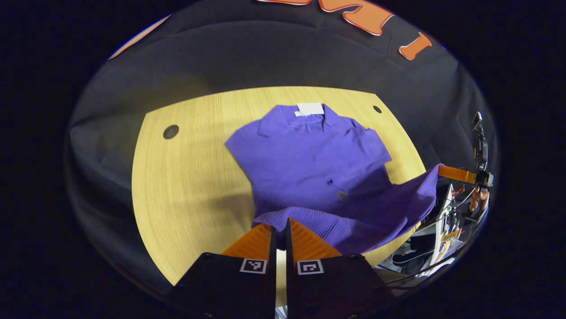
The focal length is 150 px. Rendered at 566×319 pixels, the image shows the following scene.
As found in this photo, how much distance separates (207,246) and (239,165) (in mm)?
246

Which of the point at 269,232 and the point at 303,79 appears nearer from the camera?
the point at 269,232

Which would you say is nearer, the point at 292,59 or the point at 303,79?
the point at 292,59

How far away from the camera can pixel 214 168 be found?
0.340 m

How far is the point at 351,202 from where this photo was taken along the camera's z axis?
12.86 inches

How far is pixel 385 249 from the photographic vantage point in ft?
0.898

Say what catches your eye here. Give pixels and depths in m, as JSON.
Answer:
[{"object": "wooden table", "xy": [187, 179], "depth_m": 0.314}, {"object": "purple garment", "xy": [309, 155], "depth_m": 0.388}]

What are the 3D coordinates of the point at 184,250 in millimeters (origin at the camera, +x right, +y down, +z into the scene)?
(-241, 249, 221)

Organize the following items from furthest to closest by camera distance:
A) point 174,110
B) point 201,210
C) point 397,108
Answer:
point 397,108, point 174,110, point 201,210

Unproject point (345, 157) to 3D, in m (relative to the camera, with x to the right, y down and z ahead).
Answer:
(0.183, -0.006, 0.394)

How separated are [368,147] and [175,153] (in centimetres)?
60.5

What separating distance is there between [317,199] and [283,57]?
45.9 centimetres

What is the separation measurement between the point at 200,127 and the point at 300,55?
1.306 ft

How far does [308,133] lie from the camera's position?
16.62 inches

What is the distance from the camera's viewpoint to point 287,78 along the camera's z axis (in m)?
0.444

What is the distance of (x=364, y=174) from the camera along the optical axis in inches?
14.72

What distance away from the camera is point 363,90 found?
0.574 meters

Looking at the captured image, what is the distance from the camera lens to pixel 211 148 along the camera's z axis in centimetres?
36.6
